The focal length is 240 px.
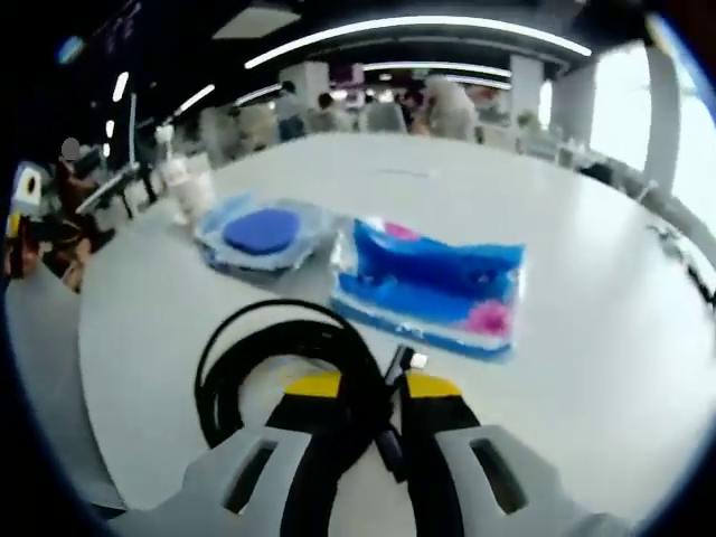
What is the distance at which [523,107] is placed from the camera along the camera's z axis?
10.649ft

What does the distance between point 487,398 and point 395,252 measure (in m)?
0.114

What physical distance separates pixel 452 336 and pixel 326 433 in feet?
0.337

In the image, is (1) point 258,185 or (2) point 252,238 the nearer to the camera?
(2) point 252,238

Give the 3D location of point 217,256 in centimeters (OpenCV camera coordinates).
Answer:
(-16.0, -1.3, 21.3)

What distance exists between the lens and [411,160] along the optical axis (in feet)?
1.656

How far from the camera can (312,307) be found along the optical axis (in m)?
0.165

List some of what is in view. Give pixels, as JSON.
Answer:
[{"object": "black coiled cable", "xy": [274, 358]}]

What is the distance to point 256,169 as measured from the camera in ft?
1.809

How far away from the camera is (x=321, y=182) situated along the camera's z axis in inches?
15.47

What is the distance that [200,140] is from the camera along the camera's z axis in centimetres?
352.8

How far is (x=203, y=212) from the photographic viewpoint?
0.271 metres

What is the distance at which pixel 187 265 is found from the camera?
21.5 centimetres

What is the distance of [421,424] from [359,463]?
0.163ft

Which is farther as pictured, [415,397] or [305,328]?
[305,328]

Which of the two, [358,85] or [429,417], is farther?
[358,85]

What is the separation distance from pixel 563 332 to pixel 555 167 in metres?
0.860

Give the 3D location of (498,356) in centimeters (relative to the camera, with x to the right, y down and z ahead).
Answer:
(8.0, 5.5, 12.7)
